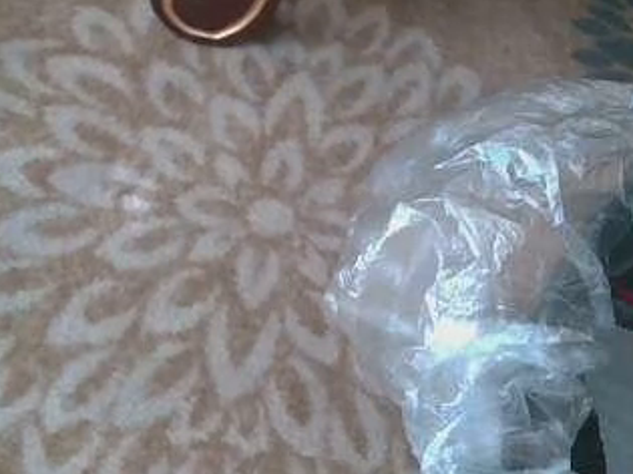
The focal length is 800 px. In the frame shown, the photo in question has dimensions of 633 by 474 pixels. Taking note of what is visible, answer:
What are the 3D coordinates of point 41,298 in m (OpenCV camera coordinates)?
(-0.165, 0.038, 0.509)

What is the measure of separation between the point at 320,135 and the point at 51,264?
20.6 centimetres

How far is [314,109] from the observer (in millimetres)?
609

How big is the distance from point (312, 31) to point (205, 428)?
1.085 feet

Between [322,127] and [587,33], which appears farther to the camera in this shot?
[587,33]

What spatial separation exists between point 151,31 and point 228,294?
226 millimetres

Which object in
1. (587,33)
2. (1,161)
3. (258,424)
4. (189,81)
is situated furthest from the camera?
(587,33)

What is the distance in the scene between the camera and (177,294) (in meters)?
0.52

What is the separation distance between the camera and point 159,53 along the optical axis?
61.6 centimetres

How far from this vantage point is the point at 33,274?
0.52 metres

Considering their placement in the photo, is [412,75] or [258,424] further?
[412,75]

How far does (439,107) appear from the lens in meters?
0.63

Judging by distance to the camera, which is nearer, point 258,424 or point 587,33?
point 258,424

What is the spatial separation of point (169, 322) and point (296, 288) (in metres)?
0.08

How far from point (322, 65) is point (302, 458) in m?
0.31

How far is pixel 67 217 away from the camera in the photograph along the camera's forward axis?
21.21 inches

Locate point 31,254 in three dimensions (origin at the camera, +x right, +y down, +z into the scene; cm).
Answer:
(-17.5, 1.2, 52.3)

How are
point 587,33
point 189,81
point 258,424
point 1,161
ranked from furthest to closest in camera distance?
point 587,33, point 189,81, point 1,161, point 258,424

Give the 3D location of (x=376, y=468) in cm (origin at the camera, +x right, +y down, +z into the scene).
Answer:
(3.7, 14.2, 47.9)

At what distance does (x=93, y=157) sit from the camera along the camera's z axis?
564mm

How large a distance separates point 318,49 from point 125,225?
0.21m

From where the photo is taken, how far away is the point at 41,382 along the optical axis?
483 millimetres

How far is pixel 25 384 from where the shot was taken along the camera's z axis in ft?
1.58
